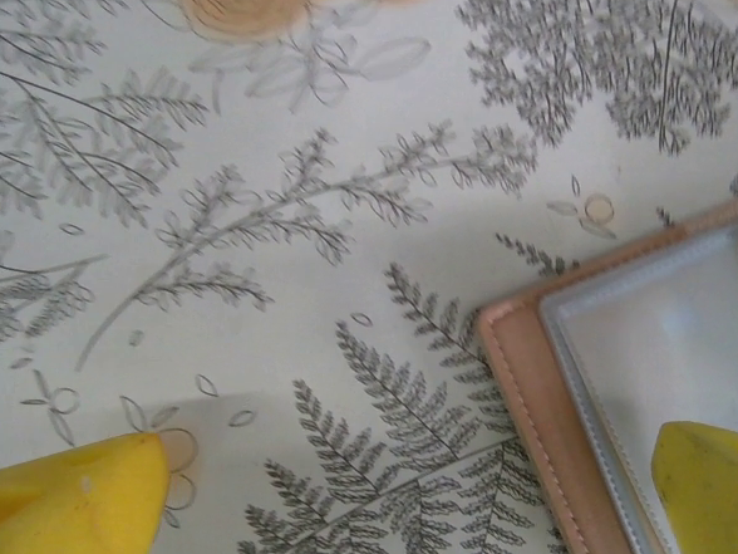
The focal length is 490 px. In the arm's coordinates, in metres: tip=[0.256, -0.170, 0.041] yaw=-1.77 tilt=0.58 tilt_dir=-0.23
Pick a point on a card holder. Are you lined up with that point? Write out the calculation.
Card holder: at (586, 449)
Spot straight below the gripper: (405, 425)
Gap right in the picture ≈ 0.045 m
Gap up in the picture ≈ -0.006 m
Picture right, in the arm's axes = (cos(yaw), sin(yaw)) = (cos(-1.77), sin(-1.77)) = (-0.198, -0.980)
Picture up, in the arm's axes = (-sin(yaw), cos(yaw)) = (0.980, -0.198)
Move = gap right × picture right + gap up × picture up = 0.045 × (-0.198, -0.980) + (-0.006) × (0.980, -0.198) = (-0.015, -0.043) m
New position = tip + move = (0.256, -0.170) + (-0.015, -0.043) = (0.241, -0.213) m
Distance to move = √((-0.015)² + (-0.043)²) = 0.046 m
Lined up (within 0.02 m)? 0.046 ≥ 0.02, so no
